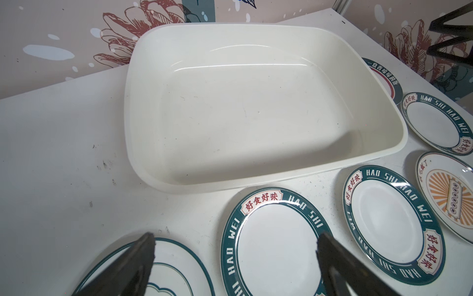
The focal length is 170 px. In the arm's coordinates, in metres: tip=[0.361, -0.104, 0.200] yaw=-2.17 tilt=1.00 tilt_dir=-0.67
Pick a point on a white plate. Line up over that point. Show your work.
White plate: pixel (179, 276)
Going straight down, the gripper lands at: (220, 245)
Offset right in the image ~ -0.054 m
Offset up in the image ~ -0.034 m
Image right, in the arm's axes = (cos(yaw), sin(yaw)) = (cos(-2.17), sin(-2.17)) = (-0.564, -0.826)
Image up, in the arm's axes = (-sin(yaw), cos(yaw)) = (0.826, -0.564)
Move = offset right * image right + offset up * image up = -0.054 * (-0.564, -0.826) + (-0.034) * (0.826, -0.564) = (0.002, 0.064) m
New position = tip + move = (0.361, -0.104) + (0.002, 0.064) = (0.363, -0.040) m
Length of the move = sqrt(0.002**2 + 0.064**2) = 0.064 m
Lined up before moving (within 0.02 m)? 0.064 >= 0.02, so no
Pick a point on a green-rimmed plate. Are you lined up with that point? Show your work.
Green-rimmed plate: pixel (393, 224)
Going straight down, the gripper lands at: (220, 245)
Offset right in the image ~ 0.311 m
Offset up in the image ~ 0.029 m
Image right, in the arm's axes = (cos(yaw), sin(yaw)) = (cos(-2.17), sin(-2.17)) = (-0.564, -0.826)
Image up, in the arm's axes = (-sin(yaw), cos(yaw)) = (0.826, -0.564)
Move = offset right * image right + offset up * image up = 0.311 * (-0.564, -0.826) + 0.029 * (0.826, -0.564) = (-0.151, -0.273) m
New position = tip + move = (0.361, -0.104) + (-0.151, -0.273) = (0.210, -0.377) m
Length of the move = sqrt((-0.151)**2 + (-0.273)**2) = 0.312 m
Lined up (within 0.02 m)? 0.312 >= 0.02, so no
